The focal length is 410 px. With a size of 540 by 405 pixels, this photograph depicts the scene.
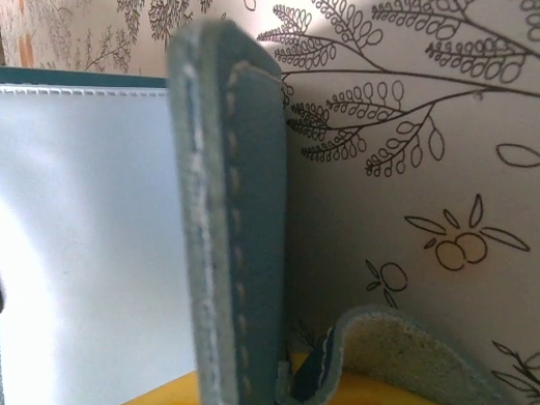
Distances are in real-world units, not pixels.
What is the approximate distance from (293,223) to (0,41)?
598 millimetres

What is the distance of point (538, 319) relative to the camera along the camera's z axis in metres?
0.06

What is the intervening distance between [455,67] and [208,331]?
52 mm

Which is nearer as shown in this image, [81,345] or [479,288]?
[479,288]

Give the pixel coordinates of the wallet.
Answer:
(231, 230)

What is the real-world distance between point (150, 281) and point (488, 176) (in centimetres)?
7.6

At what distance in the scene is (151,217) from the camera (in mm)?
94

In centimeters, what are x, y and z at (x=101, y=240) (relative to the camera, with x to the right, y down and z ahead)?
(-4.0, 0.9, 9.4)

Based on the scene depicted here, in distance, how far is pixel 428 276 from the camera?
0.229 feet

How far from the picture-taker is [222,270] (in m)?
0.05

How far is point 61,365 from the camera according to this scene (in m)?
0.10

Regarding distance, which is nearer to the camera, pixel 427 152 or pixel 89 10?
pixel 427 152

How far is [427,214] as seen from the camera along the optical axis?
68 mm

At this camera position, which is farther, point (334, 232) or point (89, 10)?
point (89, 10)

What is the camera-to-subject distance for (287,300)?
10.3 cm

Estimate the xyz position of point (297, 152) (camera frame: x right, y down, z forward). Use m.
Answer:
(0.006, -0.011, 0.092)

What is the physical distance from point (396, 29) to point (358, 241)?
0.129 feet

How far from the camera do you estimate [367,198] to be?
78 millimetres
